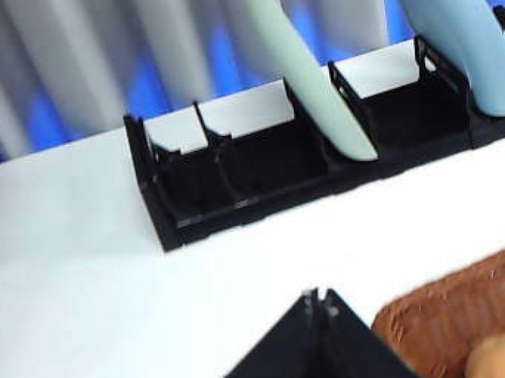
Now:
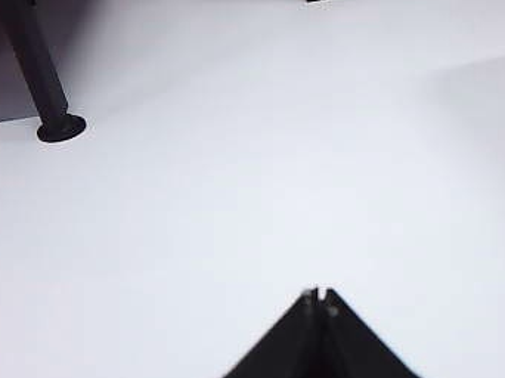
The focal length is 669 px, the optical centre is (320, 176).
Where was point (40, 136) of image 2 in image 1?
out of view
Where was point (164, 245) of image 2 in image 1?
out of view
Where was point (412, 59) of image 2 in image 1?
hidden
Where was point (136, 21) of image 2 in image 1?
out of view
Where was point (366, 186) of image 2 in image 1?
out of view
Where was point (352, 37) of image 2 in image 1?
[207, 310]
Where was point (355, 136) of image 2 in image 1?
out of view
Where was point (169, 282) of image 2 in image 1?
out of view
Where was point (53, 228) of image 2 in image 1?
out of view
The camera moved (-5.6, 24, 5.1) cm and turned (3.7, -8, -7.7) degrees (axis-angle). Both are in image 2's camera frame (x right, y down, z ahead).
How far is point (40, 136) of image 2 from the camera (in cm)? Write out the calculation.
Match in image 1: out of view, so can't triangulate
Depth: about 41.4 cm
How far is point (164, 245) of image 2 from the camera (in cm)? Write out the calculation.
Match in image 1: out of view, so can't triangulate
Depth: about 31.9 cm
